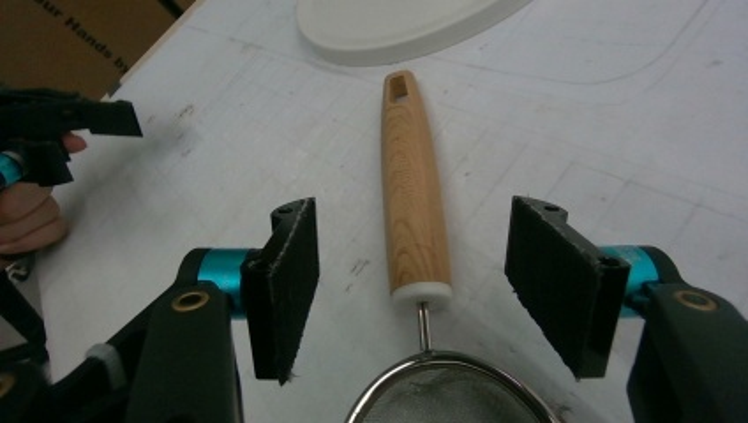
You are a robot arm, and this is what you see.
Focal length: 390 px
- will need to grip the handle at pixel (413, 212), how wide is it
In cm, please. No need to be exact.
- about 2 centimeters
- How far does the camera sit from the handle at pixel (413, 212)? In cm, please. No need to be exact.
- about 14 centimeters
